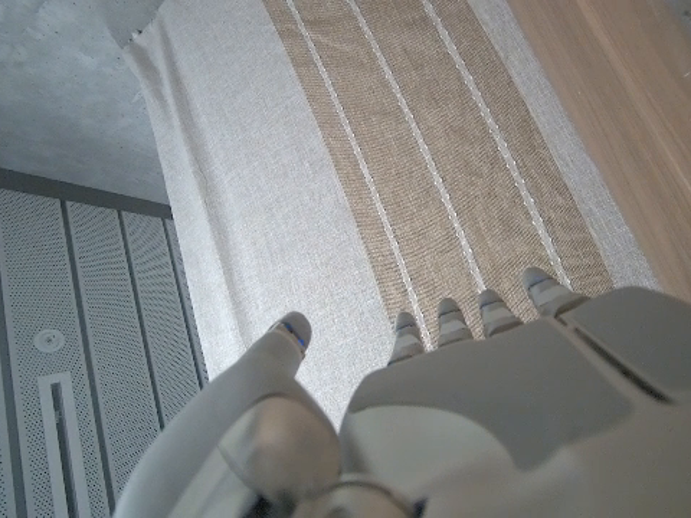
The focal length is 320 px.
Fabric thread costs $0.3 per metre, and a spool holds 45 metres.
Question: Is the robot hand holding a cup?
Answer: No, it isn't

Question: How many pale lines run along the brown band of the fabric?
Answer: There are three pale lines on the brown band.

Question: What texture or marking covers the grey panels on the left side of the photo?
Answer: Rows of tiny holes

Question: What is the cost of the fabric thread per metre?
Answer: The thread costs $0.3 per metre.

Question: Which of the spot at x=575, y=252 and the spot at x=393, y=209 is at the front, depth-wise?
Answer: spot at x=575, y=252

